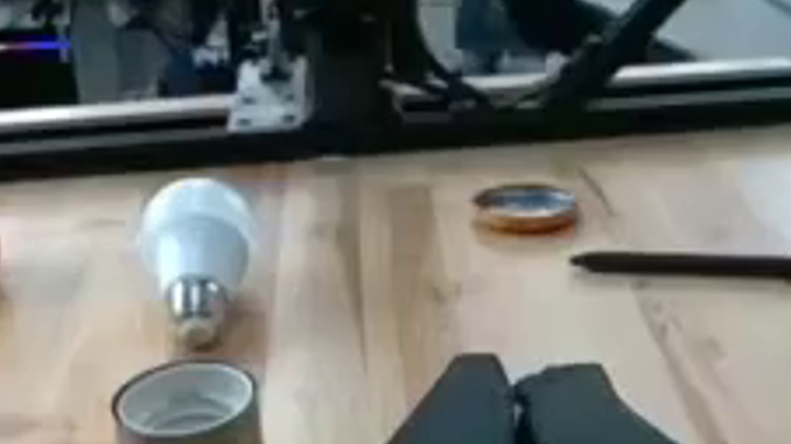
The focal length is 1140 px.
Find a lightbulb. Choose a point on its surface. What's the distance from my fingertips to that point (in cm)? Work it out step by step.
Where the fingertips would meet: at (519, 412), depth ~ 11.0 cm
Lightbulb: at (201, 225), depth ~ 52.5 cm
Ahead = object depth - fingertip depth = 52.5 - 11.0 = 41.5 cm
Right of the fingertips ~ -10.9 cm
Down from the fingertips ~ -1.4 cm
Total distance = sqrt(ahead**2 + right**2 + down**2) = sqrt(41.5**2 + (-10.9)**2 + (-1.4)**2) = 42.9 cm
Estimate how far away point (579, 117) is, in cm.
75.7
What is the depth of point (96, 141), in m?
0.762
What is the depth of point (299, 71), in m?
0.837
